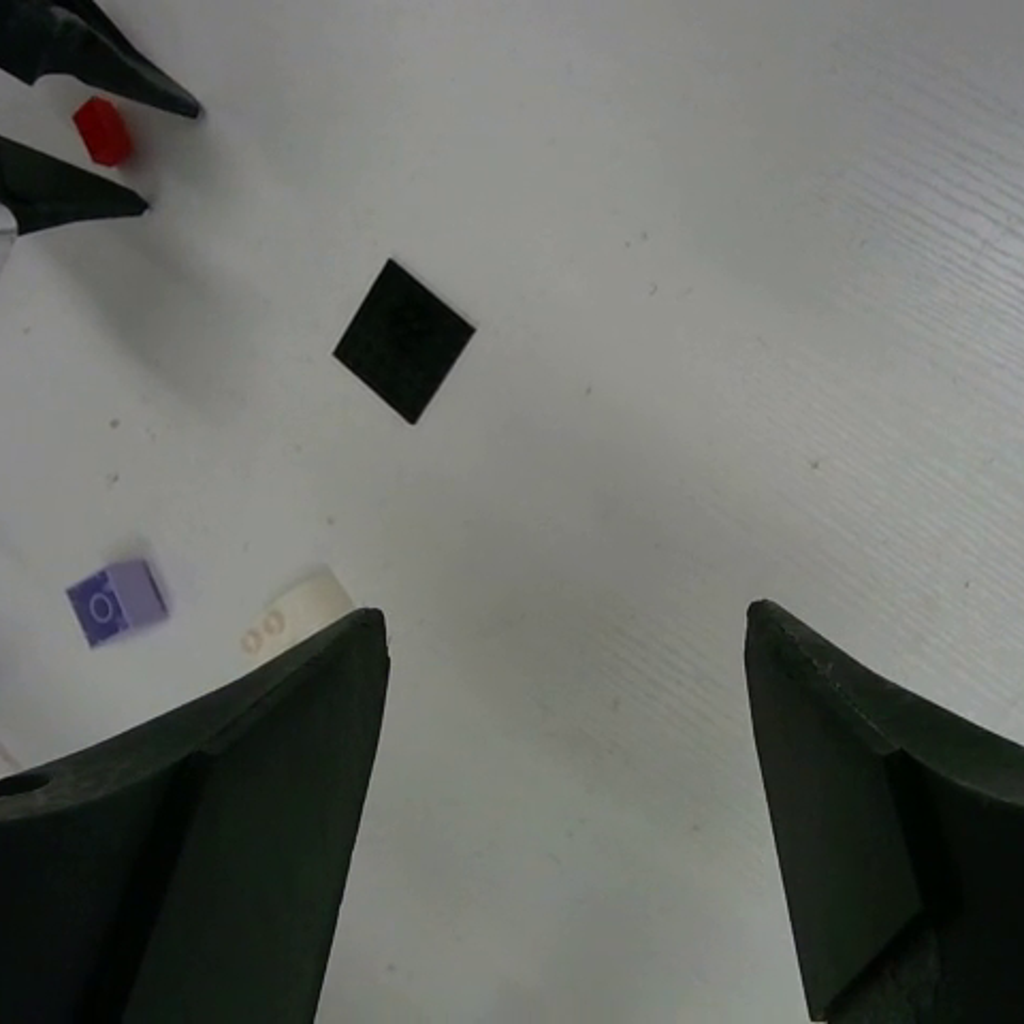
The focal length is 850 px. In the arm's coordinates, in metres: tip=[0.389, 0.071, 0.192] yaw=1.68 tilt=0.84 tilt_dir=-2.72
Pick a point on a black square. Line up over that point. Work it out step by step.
Black square: at (404, 342)
Going straight down, the gripper lands at: (730, 531)
Gap right in the picture ≈ -0.132 m
Gap up in the picture ≈ 0.075 m
Picture right, in the arm's axes = (cos(yaw), sin(yaw)) = (cos(1.68), sin(1.68)) = (-0.109, 0.994)
Picture up, in the arm's axes = (-sin(yaw), cos(yaw)) = (-0.994, -0.109)
Move = gap right × picture right + gap up × picture up = -0.132 × (-0.109, 0.994) + 0.075 × (-0.994, -0.109) = (-0.060, -0.139) m
New position = tip + move = (0.389, 0.071) + (-0.060, -0.139) = (0.329, -0.068) m
Length of the move = √((-0.060)² + (-0.139)²) = 0.151 m
Lined up before moving (within 0.02 m)? 0.151 ≥ 0.02, so no
